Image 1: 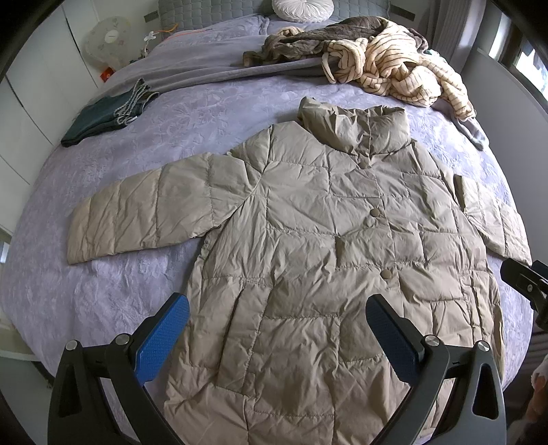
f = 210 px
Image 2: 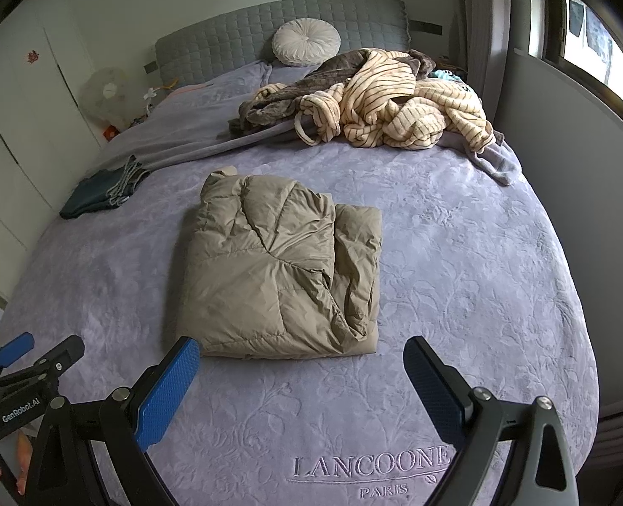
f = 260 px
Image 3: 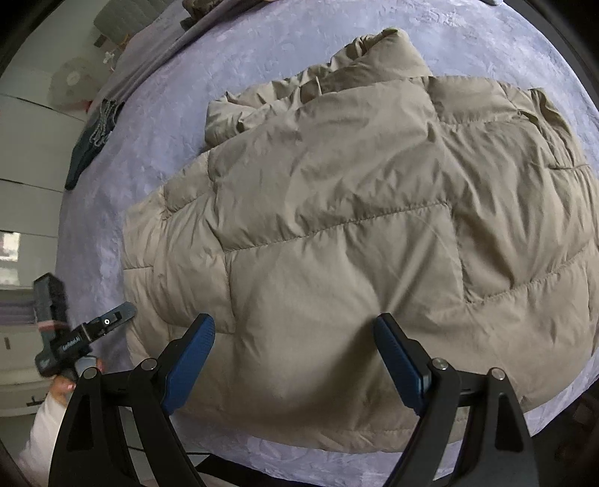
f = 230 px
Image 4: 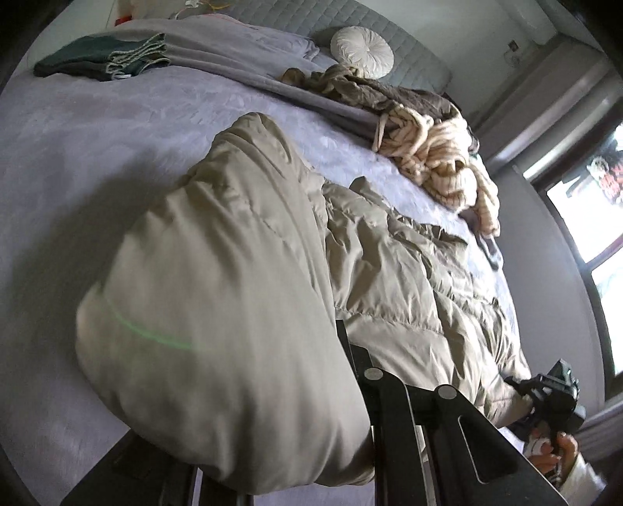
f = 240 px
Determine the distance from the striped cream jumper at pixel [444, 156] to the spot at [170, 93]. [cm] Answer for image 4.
The real-world distance between the striped cream jumper at pixel [444, 156] and the spot at [170, 93] is approximately 64.3 centimetres.
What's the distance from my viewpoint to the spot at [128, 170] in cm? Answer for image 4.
The spot at [128, 170] lies at roughly 19.4 centimetres from the camera.
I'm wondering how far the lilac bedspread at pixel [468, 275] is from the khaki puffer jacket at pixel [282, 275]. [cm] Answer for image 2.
The actual distance between the khaki puffer jacket at pixel [282, 275] and the lilac bedspread at pixel [468, 275] is close to 31.5 centimetres.
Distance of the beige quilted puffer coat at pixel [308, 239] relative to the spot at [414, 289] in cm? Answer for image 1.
The spot at [414, 289] and the beige quilted puffer coat at pixel [308, 239] are 15.8 centimetres apart.
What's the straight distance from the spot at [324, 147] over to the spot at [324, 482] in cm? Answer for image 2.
The spot at [324, 147] and the spot at [324, 482] sit about 74.7 centimetres from each other.
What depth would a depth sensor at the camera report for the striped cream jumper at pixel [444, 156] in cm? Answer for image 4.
The distance between the camera and the striped cream jumper at pixel [444, 156] comes out to 52.2 centimetres.
